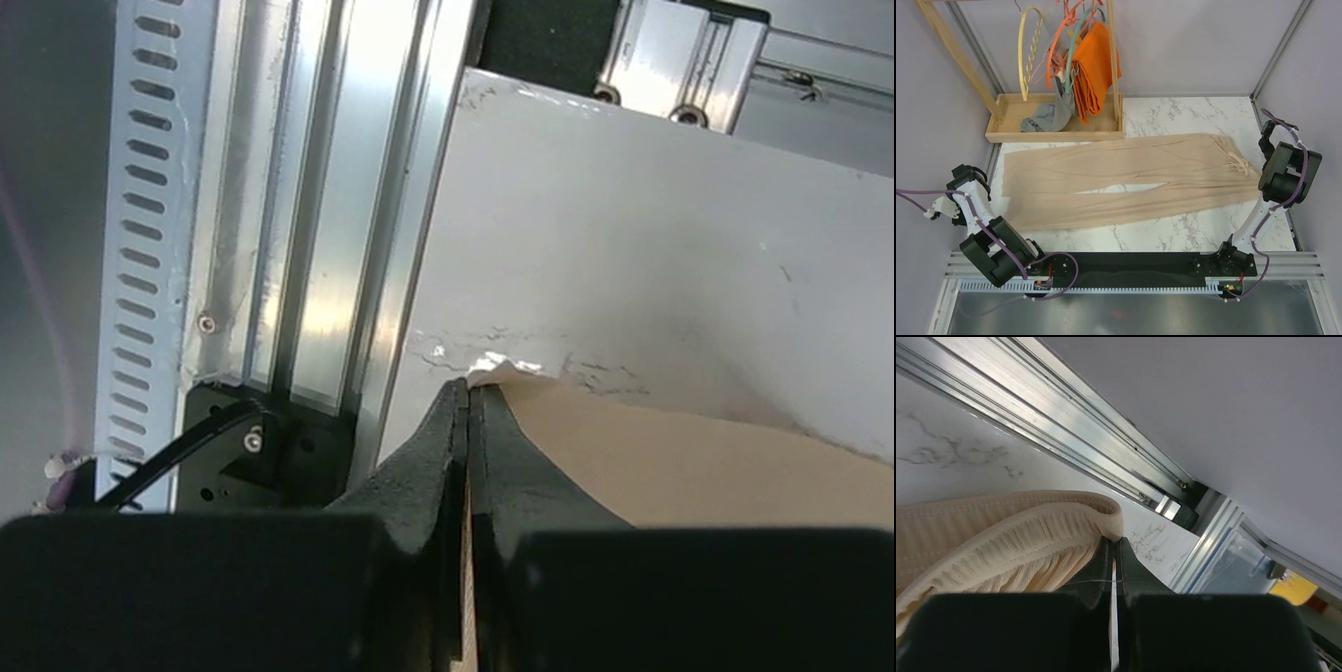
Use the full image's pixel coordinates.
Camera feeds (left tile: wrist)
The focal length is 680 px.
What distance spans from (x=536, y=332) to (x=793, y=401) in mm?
89

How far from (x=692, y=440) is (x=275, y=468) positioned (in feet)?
0.528

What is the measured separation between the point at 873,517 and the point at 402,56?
0.223 meters

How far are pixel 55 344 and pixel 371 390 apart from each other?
0.481 feet

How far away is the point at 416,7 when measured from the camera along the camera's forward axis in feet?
0.705

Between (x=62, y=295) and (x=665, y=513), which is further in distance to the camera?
(x=62, y=295)

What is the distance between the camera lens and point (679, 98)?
21.9 centimetres

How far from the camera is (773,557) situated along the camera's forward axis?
33 mm

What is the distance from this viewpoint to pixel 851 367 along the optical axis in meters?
0.212

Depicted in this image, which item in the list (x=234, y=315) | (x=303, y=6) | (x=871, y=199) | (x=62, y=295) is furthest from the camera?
(x=62, y=295)

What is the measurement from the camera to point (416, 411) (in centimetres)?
26.2

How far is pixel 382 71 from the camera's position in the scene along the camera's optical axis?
0.735 feet

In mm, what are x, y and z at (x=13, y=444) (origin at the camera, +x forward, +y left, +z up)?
(325, 204, -51)

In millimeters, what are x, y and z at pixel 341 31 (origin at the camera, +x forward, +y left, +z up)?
(224, 35, 102)

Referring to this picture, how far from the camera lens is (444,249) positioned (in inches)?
9.37

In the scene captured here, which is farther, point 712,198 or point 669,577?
point 712,198

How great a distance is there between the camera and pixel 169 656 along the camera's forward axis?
3.1cm
